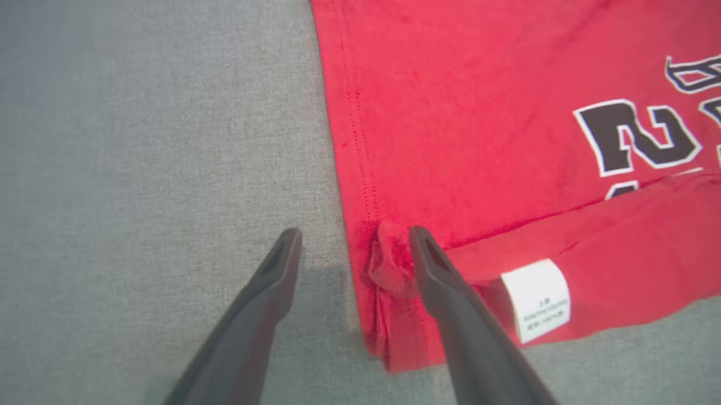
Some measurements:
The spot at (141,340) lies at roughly 13.1cm from the camera.
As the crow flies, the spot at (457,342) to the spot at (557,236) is 10.3cm.
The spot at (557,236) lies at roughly 13.6cm from the camera.
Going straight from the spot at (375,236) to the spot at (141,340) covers 12.6cm.
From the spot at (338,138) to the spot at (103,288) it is 14.3cm.
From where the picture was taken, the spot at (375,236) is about 13.9cm away.
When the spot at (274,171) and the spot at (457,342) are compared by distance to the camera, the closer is the spot at (457,342).
